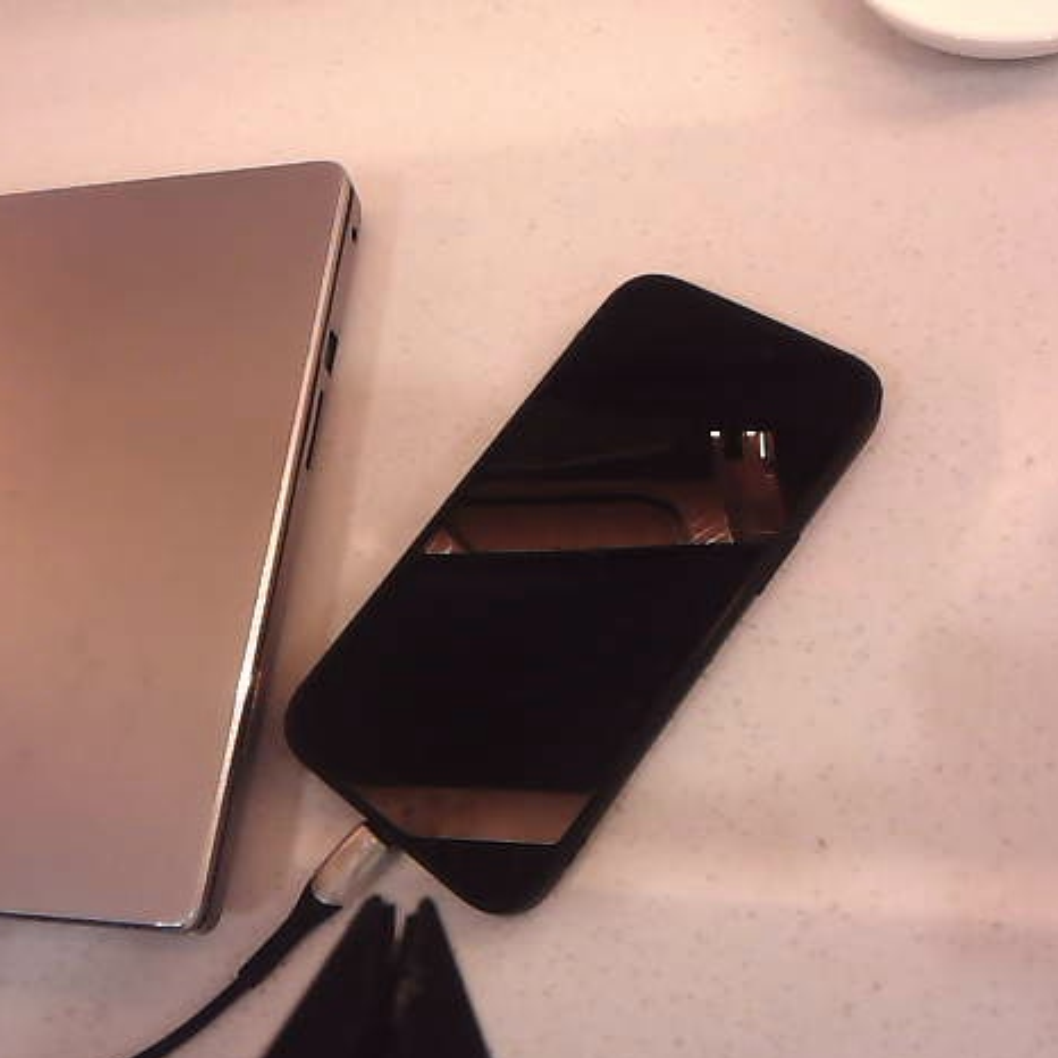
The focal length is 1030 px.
the phone observed depth: 25 centimeters
width of the phone: 8 centimeters
the phone len: 16 centimeters
